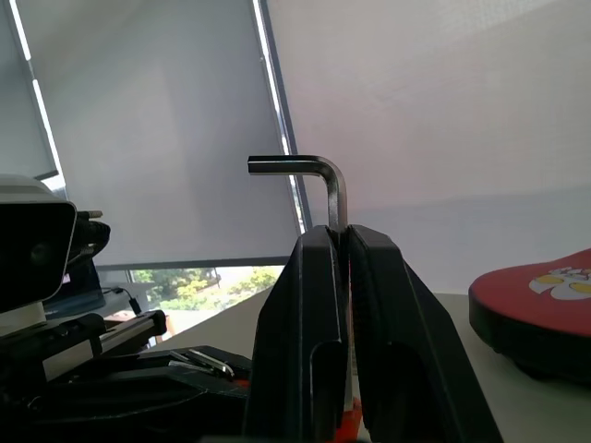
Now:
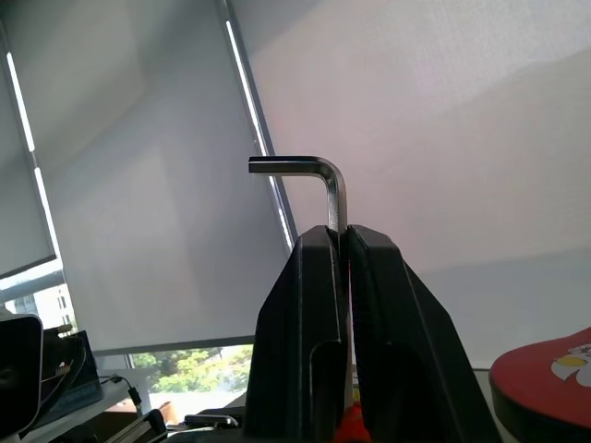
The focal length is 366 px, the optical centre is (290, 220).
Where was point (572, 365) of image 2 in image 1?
[548, 282]
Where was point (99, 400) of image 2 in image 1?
[101, 306]
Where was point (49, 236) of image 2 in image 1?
[50, 151]
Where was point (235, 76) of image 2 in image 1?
out of view
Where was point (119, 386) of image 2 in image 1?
[120, 296]
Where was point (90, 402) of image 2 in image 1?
[94, 308]
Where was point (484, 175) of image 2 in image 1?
[494, 106]
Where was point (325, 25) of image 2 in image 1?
out of view
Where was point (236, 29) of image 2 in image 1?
out of view
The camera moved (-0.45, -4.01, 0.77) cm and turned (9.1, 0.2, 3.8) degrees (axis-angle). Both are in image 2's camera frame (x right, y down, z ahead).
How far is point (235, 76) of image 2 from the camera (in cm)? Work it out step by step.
In image 1: out of view, so can't triangulate
Depth: about 87.9 cm
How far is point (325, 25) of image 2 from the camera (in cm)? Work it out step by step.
In image 1: out of view, so can't triangulate
Depth: about 76.1 cm
